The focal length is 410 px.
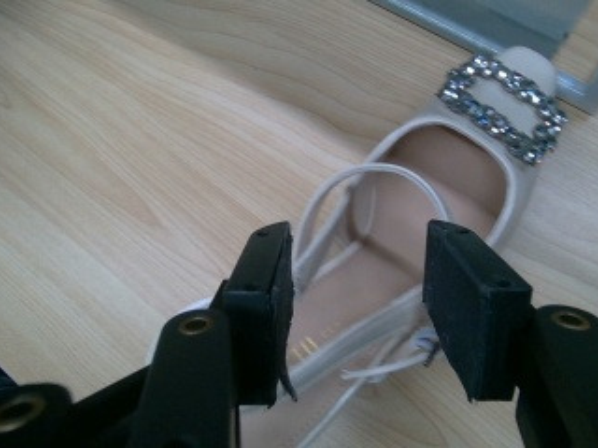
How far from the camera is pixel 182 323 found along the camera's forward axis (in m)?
0.072

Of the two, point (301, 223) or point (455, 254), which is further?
point (301, 223)

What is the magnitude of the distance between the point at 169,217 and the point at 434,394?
6.93 inches

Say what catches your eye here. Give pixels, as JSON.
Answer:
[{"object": "pale sandal", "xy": [417, 271]}]

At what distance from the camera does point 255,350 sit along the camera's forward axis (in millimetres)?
77

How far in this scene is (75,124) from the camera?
0.897 ft

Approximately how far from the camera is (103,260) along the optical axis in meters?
0.249

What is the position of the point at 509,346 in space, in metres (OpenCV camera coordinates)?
(0.038, 0.022, 0.070)

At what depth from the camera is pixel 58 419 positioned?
2.19 inches

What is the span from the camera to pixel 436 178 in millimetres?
201

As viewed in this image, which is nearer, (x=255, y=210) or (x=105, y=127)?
(x=255, y=210)

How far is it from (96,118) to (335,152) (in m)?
0.159

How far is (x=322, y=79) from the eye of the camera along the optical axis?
0.800ft

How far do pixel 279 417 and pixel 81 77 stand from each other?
0.818 ft

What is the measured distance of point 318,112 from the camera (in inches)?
9.45

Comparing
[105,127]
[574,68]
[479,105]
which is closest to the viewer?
[479,105]

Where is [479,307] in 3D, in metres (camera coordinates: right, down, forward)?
(0.032, 0.015, 0.070)

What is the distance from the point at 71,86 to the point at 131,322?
0.164 m
